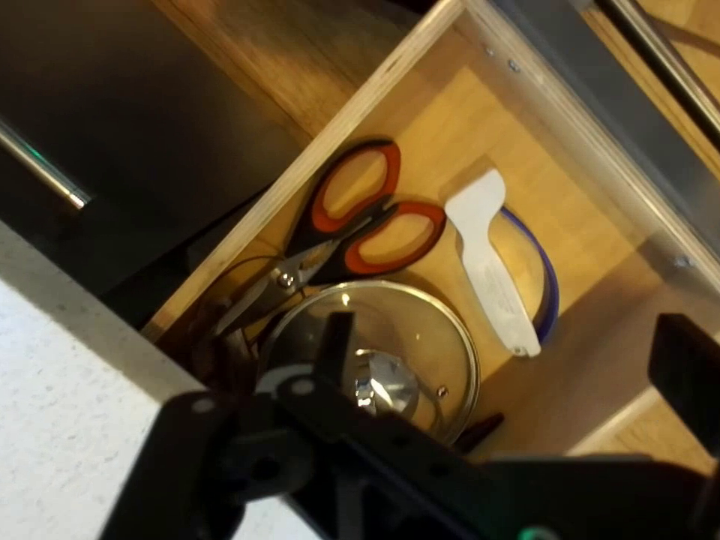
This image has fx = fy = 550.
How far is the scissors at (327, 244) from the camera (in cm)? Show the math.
Real span ≈ 17.1 cm
Endpoints: (213, 327), (392, 198)
Apparent span = √((392 − 213)² + (327 − 198)²) = 221 px
Distance from the camera = focal length × real span ÷ apparent span = 550 × 17.1 ÷ 221 = 42.6 cm
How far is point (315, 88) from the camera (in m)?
1.11
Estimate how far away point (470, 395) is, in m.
0.44
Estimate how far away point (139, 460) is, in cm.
9.3
